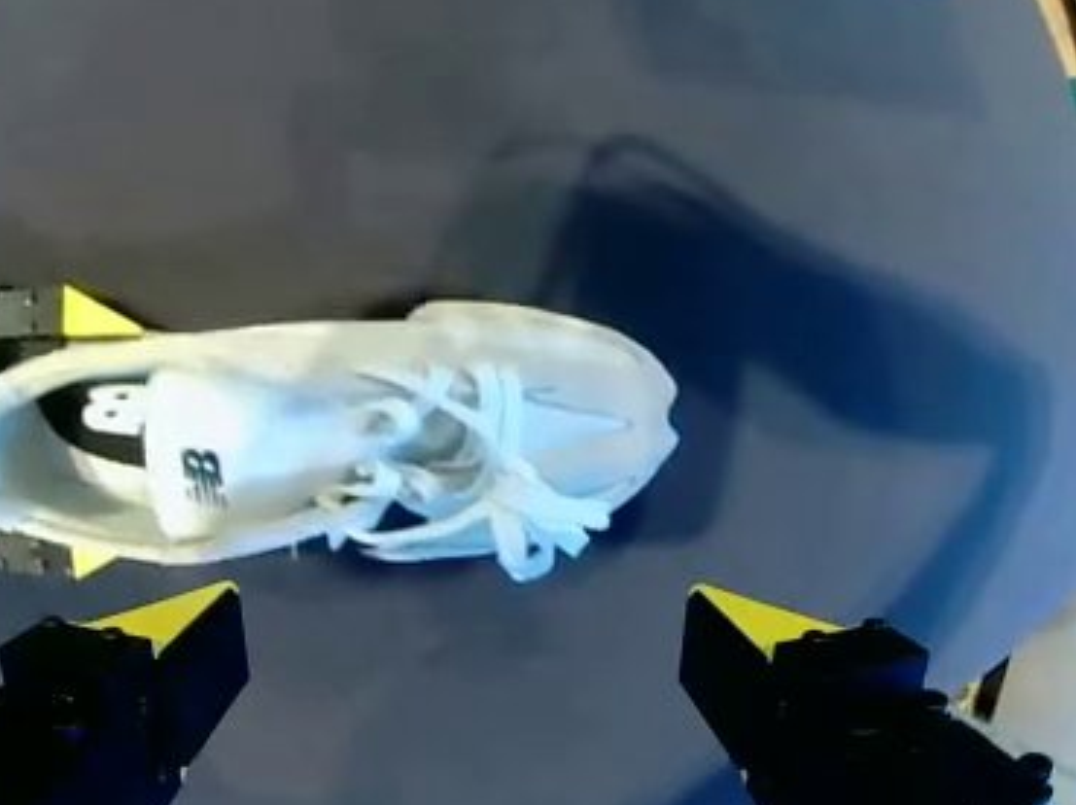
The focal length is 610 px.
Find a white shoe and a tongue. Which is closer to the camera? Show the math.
White shoe: at (494, 421), depth ≈ 20.4 cm
Tongue: at (240, 450), depth ≈ 17.3 cm
Comparison: 17.3 < 20.4
Closer: tongue
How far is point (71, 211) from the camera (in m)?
0.252
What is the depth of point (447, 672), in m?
0.288
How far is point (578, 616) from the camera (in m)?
0.299
